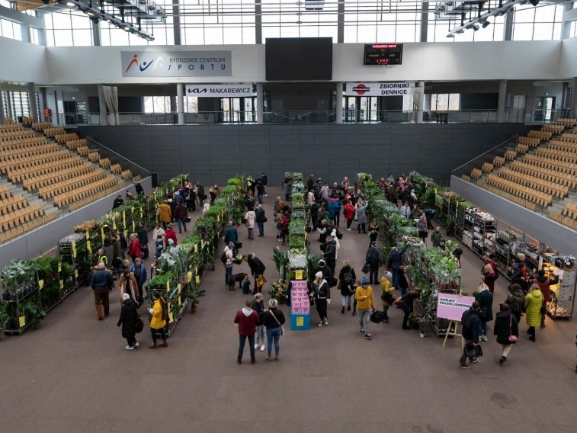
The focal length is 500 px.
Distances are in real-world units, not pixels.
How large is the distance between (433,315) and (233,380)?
14.9 feet

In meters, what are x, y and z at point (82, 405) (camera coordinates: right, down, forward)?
(-3.32, 3.04, 8.01)

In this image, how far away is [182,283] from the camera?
37.7 feet

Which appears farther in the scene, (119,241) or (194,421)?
(119,241)

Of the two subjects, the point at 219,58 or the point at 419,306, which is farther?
the point at 219,58

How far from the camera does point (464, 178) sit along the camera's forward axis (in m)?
27.3

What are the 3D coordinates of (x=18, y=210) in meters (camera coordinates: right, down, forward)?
(-9.50, -0.20, 17.45)

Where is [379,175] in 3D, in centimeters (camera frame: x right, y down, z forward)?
(544, -243, 2959)

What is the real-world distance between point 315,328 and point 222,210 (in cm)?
743

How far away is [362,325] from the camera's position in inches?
414

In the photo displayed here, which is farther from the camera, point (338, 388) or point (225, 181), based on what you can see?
point (225, 181)

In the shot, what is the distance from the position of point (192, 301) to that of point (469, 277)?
7919 millimetres

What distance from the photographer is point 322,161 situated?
96.2ft

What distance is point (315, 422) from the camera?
7546 mm

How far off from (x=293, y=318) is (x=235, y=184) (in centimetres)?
1257

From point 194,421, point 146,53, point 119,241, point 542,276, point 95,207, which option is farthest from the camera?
point 146,53

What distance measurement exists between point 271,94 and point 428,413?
88.0 ft

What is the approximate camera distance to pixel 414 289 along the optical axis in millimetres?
11360

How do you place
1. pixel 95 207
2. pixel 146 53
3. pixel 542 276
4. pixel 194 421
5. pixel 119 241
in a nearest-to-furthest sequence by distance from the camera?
pixel 194 421 → pixel 542 276 → pixel 119 241 → pixel 95 207 → pixel 146 53

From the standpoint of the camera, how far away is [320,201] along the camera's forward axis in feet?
70.9

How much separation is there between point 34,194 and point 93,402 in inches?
559

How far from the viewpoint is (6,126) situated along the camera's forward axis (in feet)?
81.0

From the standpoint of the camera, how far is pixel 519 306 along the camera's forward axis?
1053cm
